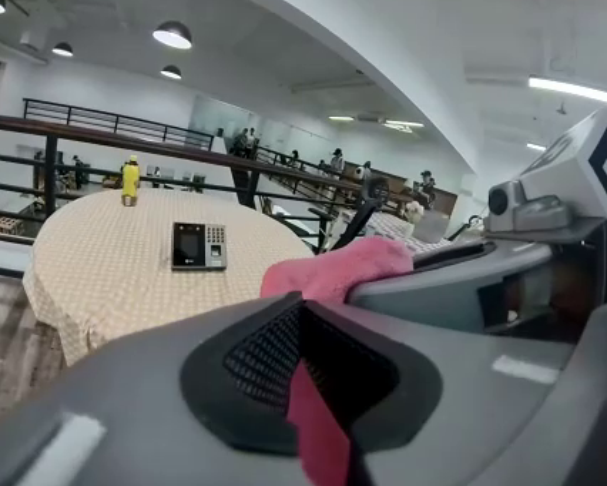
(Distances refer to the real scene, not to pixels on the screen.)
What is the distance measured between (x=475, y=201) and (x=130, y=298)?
7.282m

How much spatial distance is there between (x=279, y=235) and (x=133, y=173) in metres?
0.706

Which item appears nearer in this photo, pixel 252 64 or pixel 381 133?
pixel 252 64

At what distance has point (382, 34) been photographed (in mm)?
1472

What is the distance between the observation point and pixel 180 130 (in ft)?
18.504

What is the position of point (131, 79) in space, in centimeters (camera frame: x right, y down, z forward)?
(-505.6, -439.8, 398.8)

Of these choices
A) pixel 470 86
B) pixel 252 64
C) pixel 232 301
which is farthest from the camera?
pixel 252 64

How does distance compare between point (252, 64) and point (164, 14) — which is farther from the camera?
point (252, 64)

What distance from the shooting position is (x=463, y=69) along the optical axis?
2617 millimetres

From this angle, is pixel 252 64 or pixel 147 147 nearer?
pixel 147 147

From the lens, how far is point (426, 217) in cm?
167.9

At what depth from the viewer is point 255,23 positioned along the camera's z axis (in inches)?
112.85

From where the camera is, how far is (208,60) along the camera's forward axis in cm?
438.8

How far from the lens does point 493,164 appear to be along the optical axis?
4.579 meters

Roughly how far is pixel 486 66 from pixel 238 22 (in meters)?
5.003

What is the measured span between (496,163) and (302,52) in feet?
19.814

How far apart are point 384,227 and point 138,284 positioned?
180.5cm

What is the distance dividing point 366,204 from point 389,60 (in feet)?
6.103

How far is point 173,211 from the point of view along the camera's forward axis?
89.0 cm

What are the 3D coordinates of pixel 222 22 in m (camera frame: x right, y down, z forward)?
(-1.753, -4.517, 2.841)

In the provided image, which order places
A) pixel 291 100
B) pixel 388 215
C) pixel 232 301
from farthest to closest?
pixel 291 100
pixel 388 215
pixel 232 301

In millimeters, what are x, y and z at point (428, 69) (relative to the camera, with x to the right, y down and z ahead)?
(1783, -2312, 2098)

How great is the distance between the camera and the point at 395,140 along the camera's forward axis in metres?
6.353
